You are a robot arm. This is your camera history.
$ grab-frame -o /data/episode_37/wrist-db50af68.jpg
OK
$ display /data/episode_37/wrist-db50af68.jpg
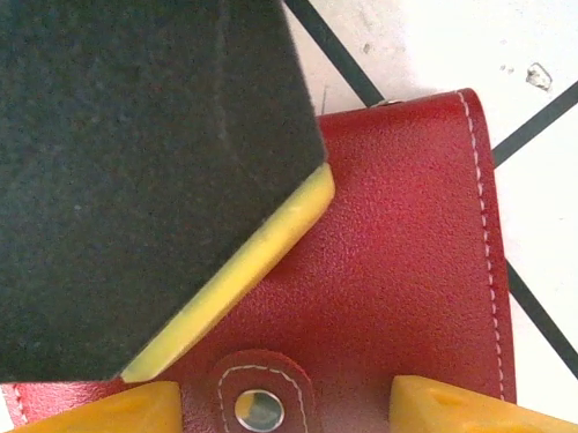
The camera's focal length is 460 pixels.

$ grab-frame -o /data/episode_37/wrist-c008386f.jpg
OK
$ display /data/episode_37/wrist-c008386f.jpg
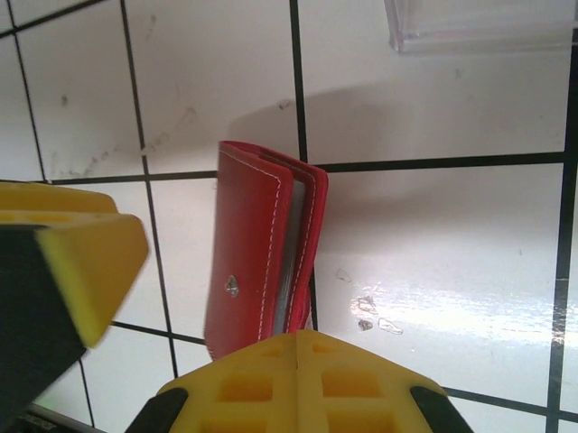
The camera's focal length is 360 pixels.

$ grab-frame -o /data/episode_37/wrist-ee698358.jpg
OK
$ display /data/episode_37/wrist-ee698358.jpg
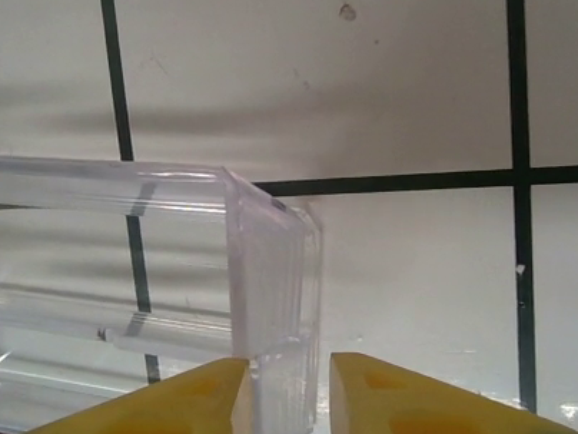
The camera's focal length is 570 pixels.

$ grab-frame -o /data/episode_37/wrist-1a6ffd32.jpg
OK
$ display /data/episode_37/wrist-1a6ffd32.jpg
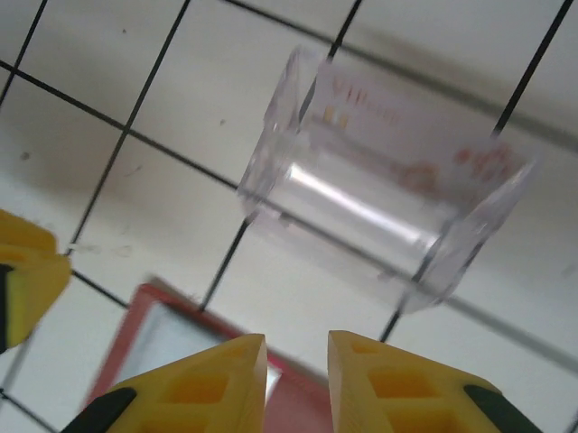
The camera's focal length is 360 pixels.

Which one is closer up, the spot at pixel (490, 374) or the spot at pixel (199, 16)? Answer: That would be the spot at pixel (490, 374).
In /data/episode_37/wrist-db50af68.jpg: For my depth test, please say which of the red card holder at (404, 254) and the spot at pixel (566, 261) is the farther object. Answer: The farther one is the spot at pixel (566, 261).
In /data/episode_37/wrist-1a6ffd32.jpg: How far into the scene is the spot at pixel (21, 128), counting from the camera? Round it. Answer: That's 24 cm.
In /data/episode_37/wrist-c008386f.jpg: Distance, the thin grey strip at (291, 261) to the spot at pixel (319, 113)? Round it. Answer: Roughly 7 cm.
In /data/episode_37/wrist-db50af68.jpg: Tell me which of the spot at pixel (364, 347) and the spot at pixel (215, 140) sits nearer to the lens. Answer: The closer one is the spot at pixel (215, 140).
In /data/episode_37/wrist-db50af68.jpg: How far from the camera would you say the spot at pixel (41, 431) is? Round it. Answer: Close to 7 cm.
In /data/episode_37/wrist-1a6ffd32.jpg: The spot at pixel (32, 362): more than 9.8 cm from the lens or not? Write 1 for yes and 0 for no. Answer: 1
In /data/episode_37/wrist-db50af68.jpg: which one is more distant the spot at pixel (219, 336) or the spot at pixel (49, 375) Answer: The spot at pixel (219, 336), it's more distant.
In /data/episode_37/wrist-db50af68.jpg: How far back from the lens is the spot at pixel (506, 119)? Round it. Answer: It's about 10 cm away.
